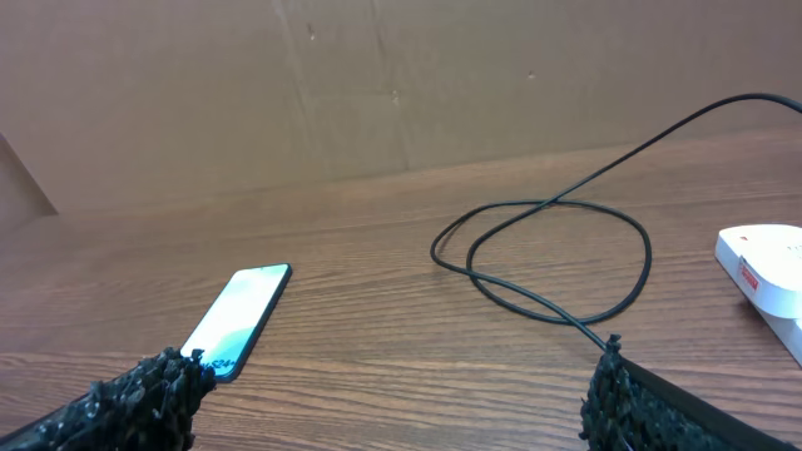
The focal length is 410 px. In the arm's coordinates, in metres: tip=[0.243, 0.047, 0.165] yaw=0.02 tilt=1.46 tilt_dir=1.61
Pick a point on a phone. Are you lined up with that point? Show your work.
Phone: pixel (229, 327)
Where the gripper would land if lowered straight down: below the picture
Offset right in the picture ≈ -0.210 m
Offset up in the picture ≈ 0.225 m
Picture right, in the arm's axes = (cos(yaw), sin(yaw)) = (cos(0.02), sin(0.02)) = (1.000, 0.020)
Picture up, in the arm's axes = (-sin(yaw), cos(yaw)) = (-0.020, 1.000)
Move = offset right × picture right + offset up × picture up = -0.210 × (1.000, 0.020) + 0.225 × (-0.020, 1.000) = (-0.214, 0.221) m
Target = tip + move = (0.243, 0.047) + (-0.214, 0.221) = (0.029, 0.268) m
Distance to move = √((-0.214)² + 0.221²) = 0.308 m
Lined up (within 0.02 m)? 0.308 ≥ 0.02, so no
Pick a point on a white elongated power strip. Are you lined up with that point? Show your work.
White elongated power strip: pixel (767, 269)
Where the gripper would land if lowered straight down: below the picture
Offset right in the picture ≈ 0.213 m
Offset up in the picture ≈ 0.143 m
Picture right, in the arm's axes = (cos(yaw), sin(yaw)) = (cos(0.02), sin(0.02)) = (1.000, 0.020)
Picture up, in the arm's axes = (-sin(yaw), cos(yaw)) = (-0.020, 1.000)
Move = offset right × picture right + offset up × picture up = 0.213 × (1.000, 0.020) + 0.143 × (-0.020, 1.000) = (0.210, 0.147) m
Target = tip + move = (0.243, 0.047) + (0.210, 0.147) = (0.453, 0.194) m
Distance to move = √(0.210² + 0.147²) = 0.256 m
Lined up (within 0.02 m)? 0.256 ≥ 0.02, so no
